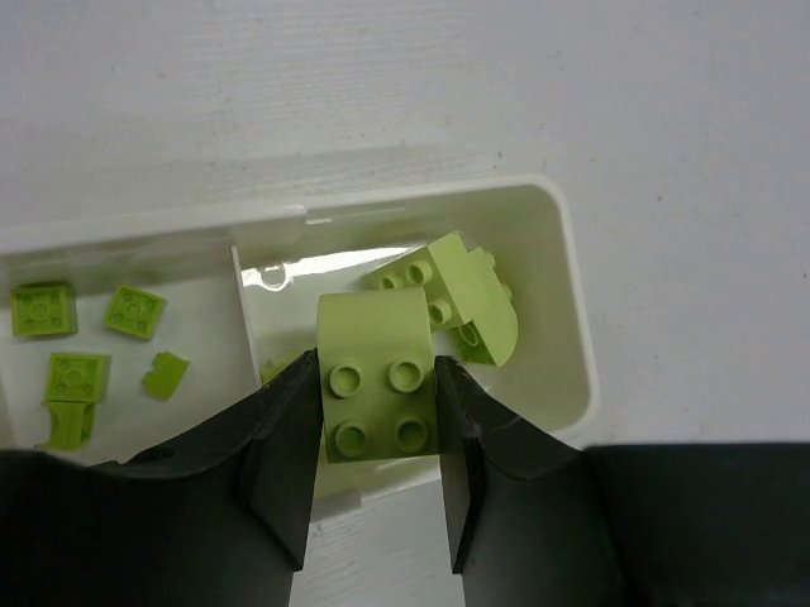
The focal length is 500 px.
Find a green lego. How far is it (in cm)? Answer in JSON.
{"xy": [375, 344], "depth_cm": 13.9}
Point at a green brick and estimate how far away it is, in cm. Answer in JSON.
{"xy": [43, 309], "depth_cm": 16.9}
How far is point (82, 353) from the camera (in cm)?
17.3
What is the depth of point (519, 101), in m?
0.249
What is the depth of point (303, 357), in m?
0.140
